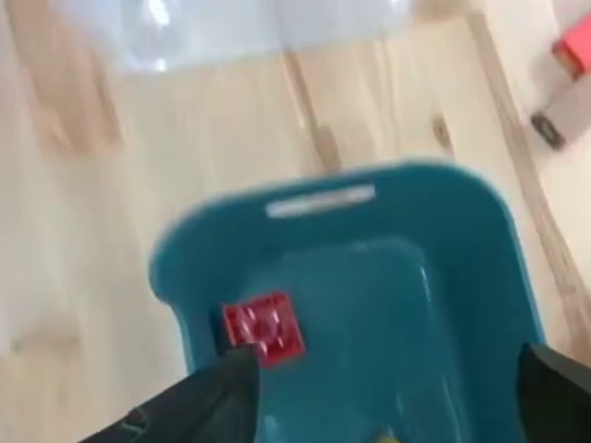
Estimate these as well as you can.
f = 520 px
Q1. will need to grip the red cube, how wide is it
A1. 0.035 meters

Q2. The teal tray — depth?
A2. 0.212 meters

